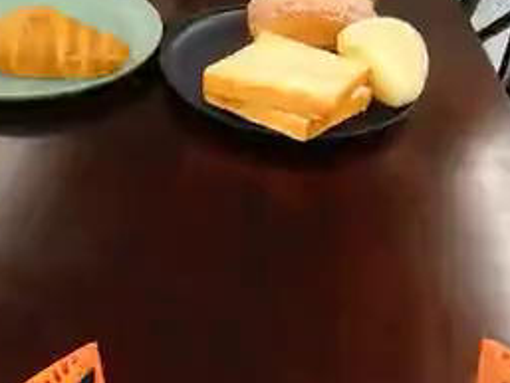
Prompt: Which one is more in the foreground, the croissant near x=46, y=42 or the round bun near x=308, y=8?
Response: The croissant.

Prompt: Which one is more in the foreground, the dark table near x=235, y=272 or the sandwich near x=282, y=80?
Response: The dark table.

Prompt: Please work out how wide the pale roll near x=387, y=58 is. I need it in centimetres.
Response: 6.4 cm.

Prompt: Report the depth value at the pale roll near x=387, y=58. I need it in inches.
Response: 16.8 in.

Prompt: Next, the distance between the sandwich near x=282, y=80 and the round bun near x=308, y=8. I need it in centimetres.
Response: 15.0 cm.

